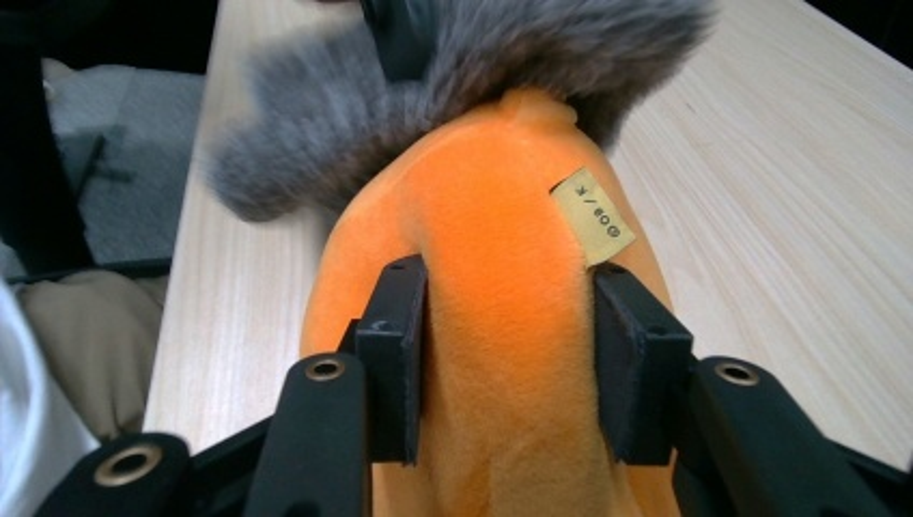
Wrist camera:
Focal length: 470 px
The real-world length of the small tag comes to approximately 1.8cm.
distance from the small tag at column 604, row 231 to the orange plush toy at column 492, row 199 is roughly 2.3cm
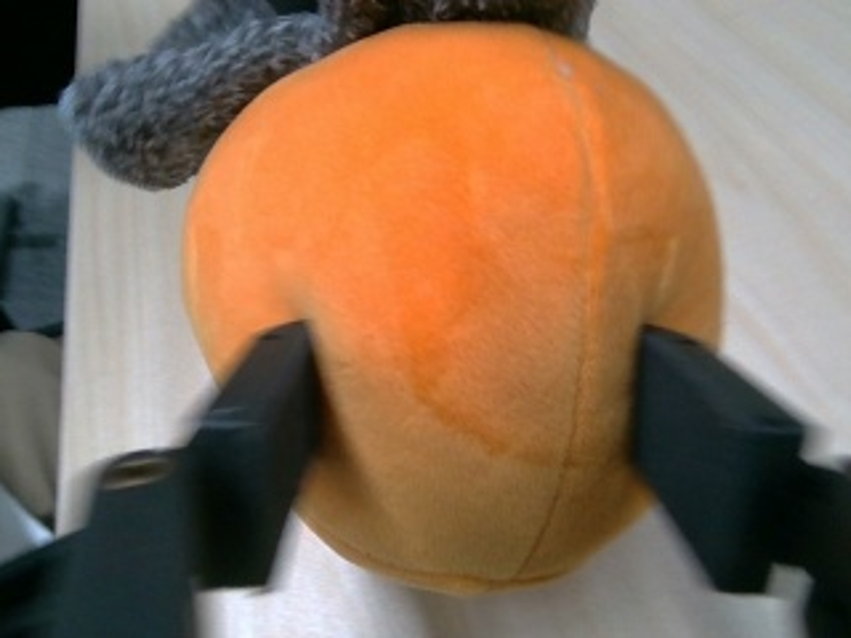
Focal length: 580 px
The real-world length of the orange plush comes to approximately 10.1cm.
